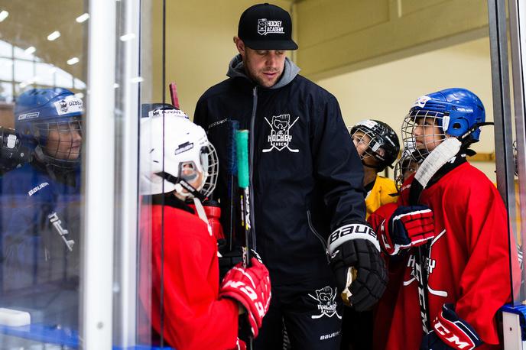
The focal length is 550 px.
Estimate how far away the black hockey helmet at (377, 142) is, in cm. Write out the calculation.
Endpoints: (361, 121), (392, 167)
Real span ≈ 30.5 cm
Span in pixels = √((392 − 361)² + (167 − 121)²) = 55 px
Distance = focal length × real span ÷ span in pixels = 550 × 30.5 ÷ 55 = 305.0 cm
